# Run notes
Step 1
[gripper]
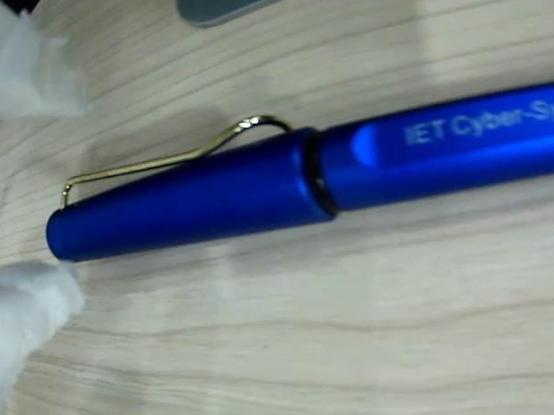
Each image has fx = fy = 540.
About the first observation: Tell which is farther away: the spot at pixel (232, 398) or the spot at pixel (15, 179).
The spot at pixel (15, 179)
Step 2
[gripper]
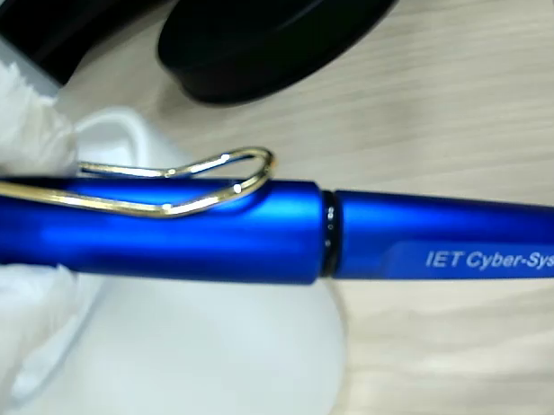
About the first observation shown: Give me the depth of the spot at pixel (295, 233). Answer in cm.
7.7 cm
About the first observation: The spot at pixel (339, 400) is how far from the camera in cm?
6.7 cm
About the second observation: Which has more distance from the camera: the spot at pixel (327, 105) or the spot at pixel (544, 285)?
The spot at pixel (327, 105)
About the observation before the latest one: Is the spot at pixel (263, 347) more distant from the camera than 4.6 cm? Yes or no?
Yes
